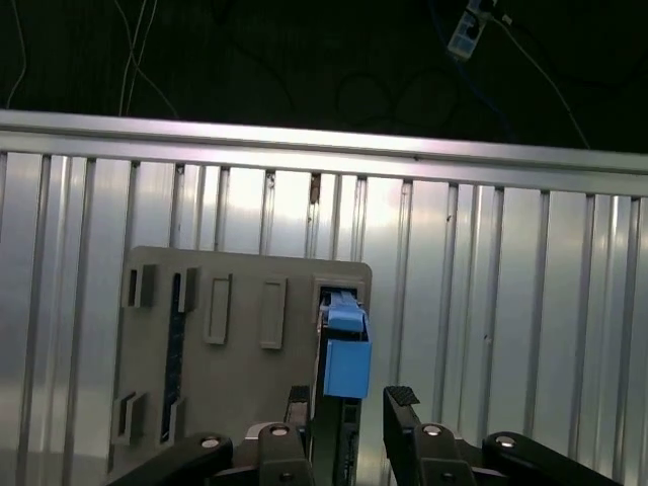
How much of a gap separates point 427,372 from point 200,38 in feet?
3.998

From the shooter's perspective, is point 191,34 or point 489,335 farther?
point 191,34

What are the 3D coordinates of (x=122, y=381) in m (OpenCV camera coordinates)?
(-0.172, 0.114, 0.342)

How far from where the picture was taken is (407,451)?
13.6 cm

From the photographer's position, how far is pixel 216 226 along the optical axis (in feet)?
1.149

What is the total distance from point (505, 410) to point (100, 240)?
38.2 cm

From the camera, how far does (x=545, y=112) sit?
1168mm

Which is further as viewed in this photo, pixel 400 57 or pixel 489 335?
pixel 400 57

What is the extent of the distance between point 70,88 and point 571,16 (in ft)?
4.987

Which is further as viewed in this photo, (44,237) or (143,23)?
(143,23)

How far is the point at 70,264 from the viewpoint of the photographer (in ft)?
1.147

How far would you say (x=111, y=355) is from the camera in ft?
1.142

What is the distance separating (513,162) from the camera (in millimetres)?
346

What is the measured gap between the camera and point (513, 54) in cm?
116.9

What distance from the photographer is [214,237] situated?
1.144ft

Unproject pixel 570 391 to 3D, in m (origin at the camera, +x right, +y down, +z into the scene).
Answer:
(0.215, 0.123, 0.343)

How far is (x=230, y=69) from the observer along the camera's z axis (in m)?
1.194

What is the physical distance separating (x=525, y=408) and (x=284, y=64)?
1125 mm

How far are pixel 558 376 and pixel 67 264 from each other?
43.9 cm

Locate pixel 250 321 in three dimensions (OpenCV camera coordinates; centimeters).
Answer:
(-6.0, 6.1, 33.7)

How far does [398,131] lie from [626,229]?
89.5cm
